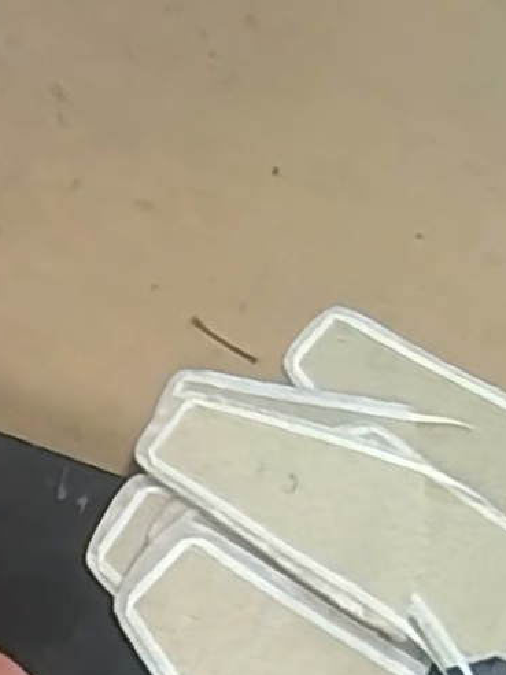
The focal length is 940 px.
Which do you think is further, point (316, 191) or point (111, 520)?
point (316, 191)

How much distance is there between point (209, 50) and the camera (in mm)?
369

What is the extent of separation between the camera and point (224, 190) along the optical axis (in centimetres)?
34.3

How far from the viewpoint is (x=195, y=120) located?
358 mm

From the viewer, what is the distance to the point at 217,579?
0.257m

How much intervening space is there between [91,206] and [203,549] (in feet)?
0.472

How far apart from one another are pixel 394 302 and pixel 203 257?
6.9 cm

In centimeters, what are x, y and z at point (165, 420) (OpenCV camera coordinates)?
(-2.6, 2.4, 28.6)

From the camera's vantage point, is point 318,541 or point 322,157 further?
point 322,157

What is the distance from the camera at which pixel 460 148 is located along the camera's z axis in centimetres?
34.3

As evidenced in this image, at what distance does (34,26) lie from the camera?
1.248 feet

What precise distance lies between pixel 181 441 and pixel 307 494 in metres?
0.040

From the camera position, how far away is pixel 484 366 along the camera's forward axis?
0.303 meters

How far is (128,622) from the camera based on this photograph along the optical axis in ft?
0.841

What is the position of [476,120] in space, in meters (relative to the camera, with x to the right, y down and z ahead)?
(0.086, -0.083, 0.349)

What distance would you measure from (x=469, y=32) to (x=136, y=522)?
0.232m

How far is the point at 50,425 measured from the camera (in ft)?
1.007

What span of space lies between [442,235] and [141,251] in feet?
0.351

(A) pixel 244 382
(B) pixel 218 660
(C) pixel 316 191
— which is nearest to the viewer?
(B) pixel 218 660

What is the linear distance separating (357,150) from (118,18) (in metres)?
0.115

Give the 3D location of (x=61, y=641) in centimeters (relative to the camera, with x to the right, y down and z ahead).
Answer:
(-5.0, 8.0, 26.1)

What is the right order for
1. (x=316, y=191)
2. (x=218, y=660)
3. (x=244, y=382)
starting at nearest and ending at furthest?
(x=218, y=660) → (x=244, y=382) → (x=316, y=191)
